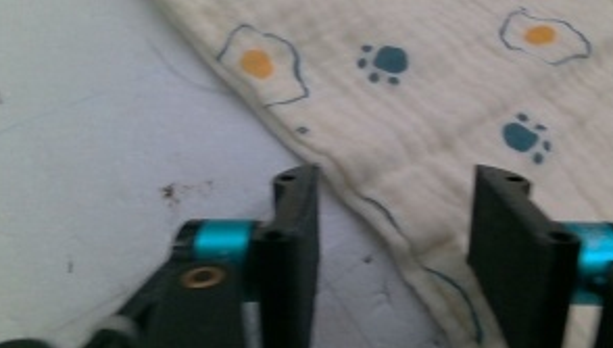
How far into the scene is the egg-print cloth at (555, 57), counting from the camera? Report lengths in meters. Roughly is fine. 0.15 meters
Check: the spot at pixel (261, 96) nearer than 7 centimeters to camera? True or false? False
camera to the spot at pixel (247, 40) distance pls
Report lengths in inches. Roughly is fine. 6 inches
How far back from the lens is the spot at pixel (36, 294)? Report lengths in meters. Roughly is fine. 0.10 meters
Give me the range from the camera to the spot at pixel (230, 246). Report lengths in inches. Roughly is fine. 3 inches
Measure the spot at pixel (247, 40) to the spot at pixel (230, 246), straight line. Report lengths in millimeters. 87 millimeters
